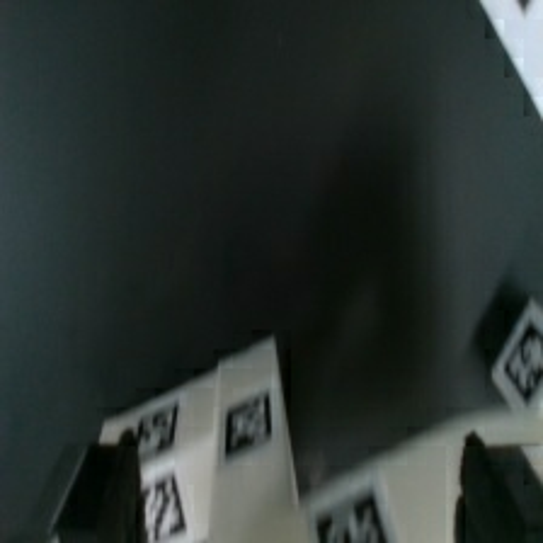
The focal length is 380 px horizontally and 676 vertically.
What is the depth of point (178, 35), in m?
0.17
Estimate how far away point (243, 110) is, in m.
0.18
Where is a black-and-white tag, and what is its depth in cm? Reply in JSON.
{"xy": [248, 425], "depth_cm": 17.1}
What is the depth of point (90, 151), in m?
0.17
